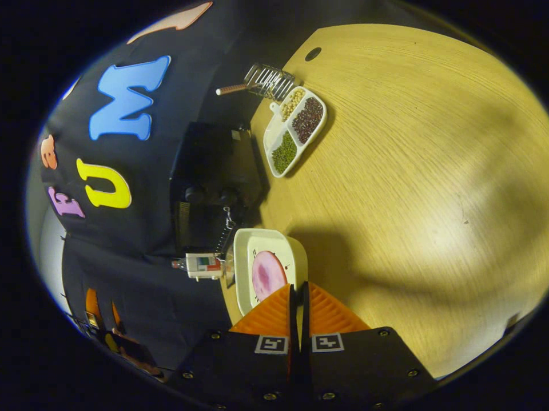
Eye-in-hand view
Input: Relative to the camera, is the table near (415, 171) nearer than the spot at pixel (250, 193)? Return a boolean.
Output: True
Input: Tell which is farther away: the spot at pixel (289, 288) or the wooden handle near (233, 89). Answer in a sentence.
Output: For the spot at pixel (289, 288) versus the wooden handle near (233, 89), the deeper object is the wooden handle near (233, 89).
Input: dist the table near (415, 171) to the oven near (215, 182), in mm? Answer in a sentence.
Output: As the crow flies, the table near (415, 171) to the oven near (215, 182) is 291 mm.
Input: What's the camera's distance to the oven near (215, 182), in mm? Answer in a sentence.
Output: The oven near (215, 182) lies at roughly 308 mm from the camera.
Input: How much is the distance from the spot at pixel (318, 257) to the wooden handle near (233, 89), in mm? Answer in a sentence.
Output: The spot at pixel (318, 257) and the wooden handle near (233, 89) are 337 mm apart.
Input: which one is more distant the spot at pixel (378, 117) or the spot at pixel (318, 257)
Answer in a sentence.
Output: Of the spot at pixel (378, 117) and the spot at pixel (318, 257), the camera is farther from the spot at pixel (318, 257).
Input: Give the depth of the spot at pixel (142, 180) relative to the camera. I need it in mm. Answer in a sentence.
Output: The spot at pixel (142, 180) is at a depth of 630 mm.
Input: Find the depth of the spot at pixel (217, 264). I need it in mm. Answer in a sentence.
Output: From the viewpoint of this photo, the spot at pixel (217, 264) is 643 mm away.
